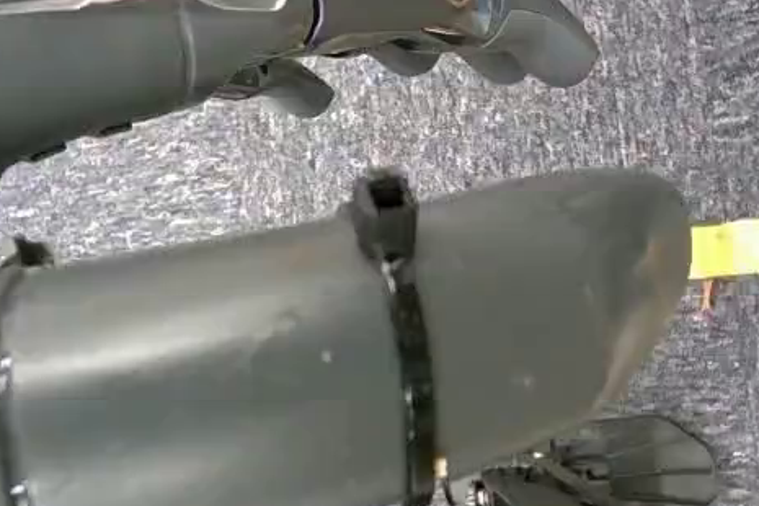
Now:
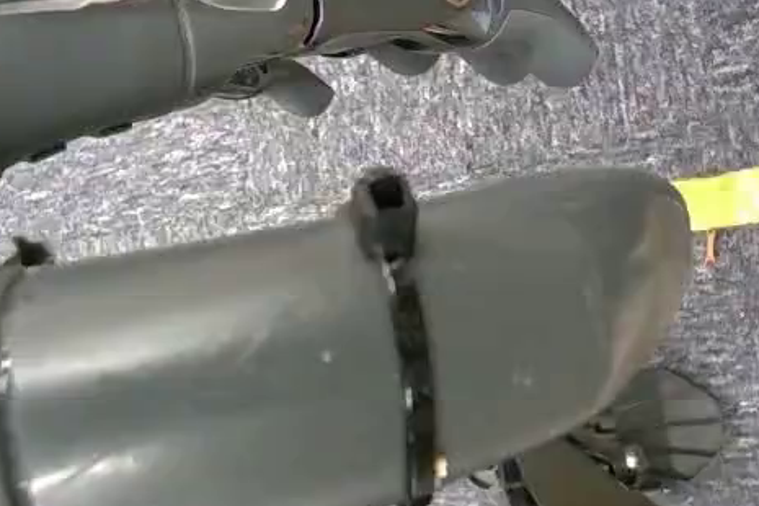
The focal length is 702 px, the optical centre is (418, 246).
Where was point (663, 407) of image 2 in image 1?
[656, 454]
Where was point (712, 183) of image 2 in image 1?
[710, 231]
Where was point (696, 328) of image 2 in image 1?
[690, 377]
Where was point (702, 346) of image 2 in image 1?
[696, 395]
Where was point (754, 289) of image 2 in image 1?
[750, 340]
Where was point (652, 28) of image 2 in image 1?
[653, 76]
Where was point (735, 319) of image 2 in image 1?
[729, 368]
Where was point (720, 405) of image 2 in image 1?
[713, 455]
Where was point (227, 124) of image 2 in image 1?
[223, 151]
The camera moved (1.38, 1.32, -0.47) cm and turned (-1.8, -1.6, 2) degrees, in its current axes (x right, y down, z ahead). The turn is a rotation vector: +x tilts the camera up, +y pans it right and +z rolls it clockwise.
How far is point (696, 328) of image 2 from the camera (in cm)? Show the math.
Same point in image 1: (690, 377)
Lens distortion: small
Corrected for the turn = (690, 377) rotated by (1.8, 1.6, -2) degrees = (715, 346)
Shift in x = 715 - 696 = 19 px
Pixels from centre = 715 - 418 = 297 px
Depth = (focal length * move right - pixels from centre * move ahead) / shift = (702 * 1.38 - 297 * (-0.47)) / 19 = (968.76 - (-139.59)) / 19 = 1108.35 / 19 = 58.3 cm
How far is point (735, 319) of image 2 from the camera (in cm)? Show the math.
Same point in image 1: (729, 368)
Lens distortion: small
Corrected for the turn = (729, 368) rotated by (1.8, 1.6, -2) degrees = (755, 335)
Shift in x = 755 - 735 = 20 px
Pixels from centre = 755 - 418 = 337 px
Depth = (focal length * move right - pixels from centre * move ahead) / shift = (702 * 1.38 - 337 * (-0.47)) / 20 = (968.76 - (-158.39)) / 20 = 1127.15 / 20 = 56.4 cm
